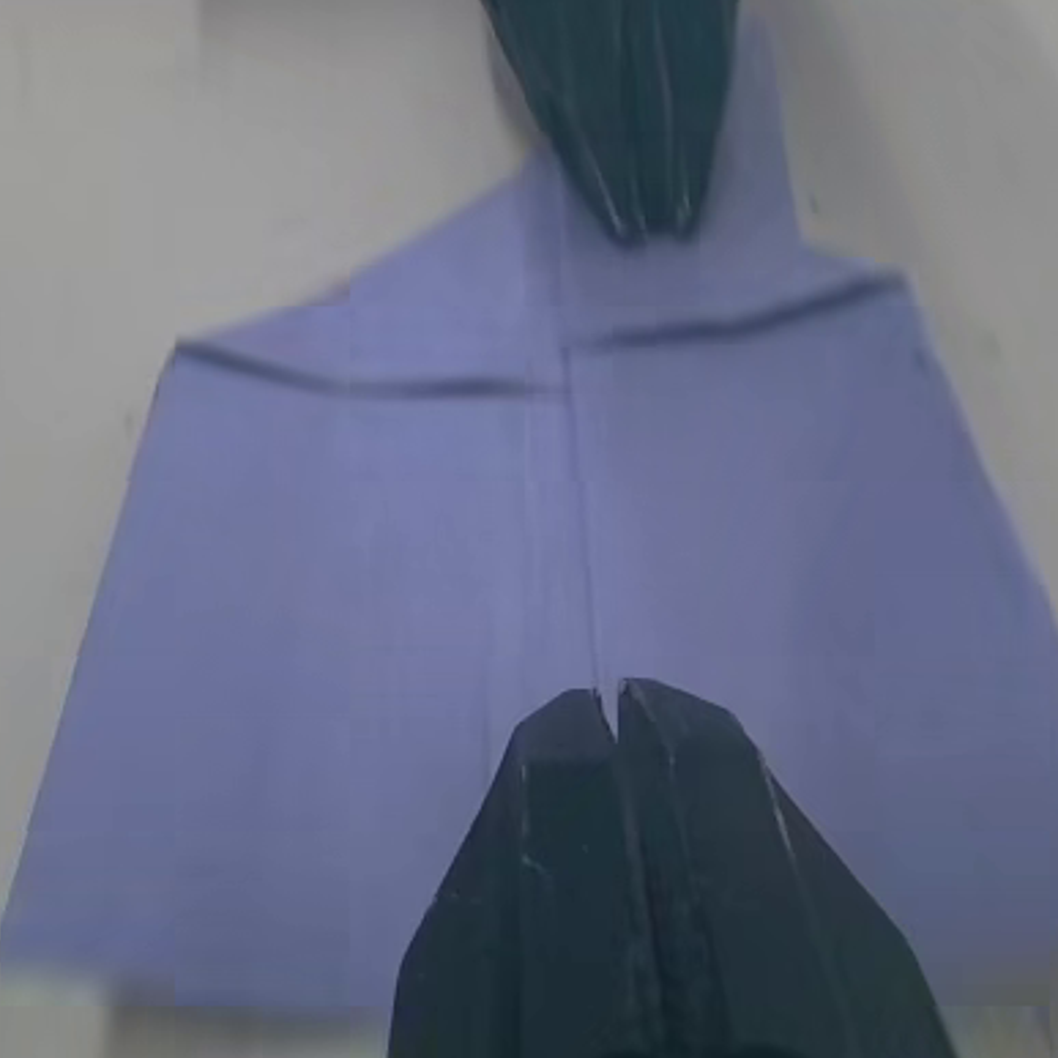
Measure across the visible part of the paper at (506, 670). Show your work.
True size ≈ 10.9 cm
Endpoints: (12, 890), (976, 462)
Apparent size = √((976 − 12)² + (890 − 462)²) = 1055 px
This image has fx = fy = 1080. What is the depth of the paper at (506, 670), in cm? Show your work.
Distance from the camera = focal length × true size / apparent size = 1080 × 10.9 / 1055 = 11.2 cm
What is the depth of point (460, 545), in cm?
11.8
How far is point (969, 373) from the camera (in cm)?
12.8
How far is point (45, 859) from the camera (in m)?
0.099
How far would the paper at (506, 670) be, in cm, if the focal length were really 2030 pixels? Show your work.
Distance from the camera = focal length × true size / apparent size = 2030 × 10.9 / 1055 = 21.0 cm
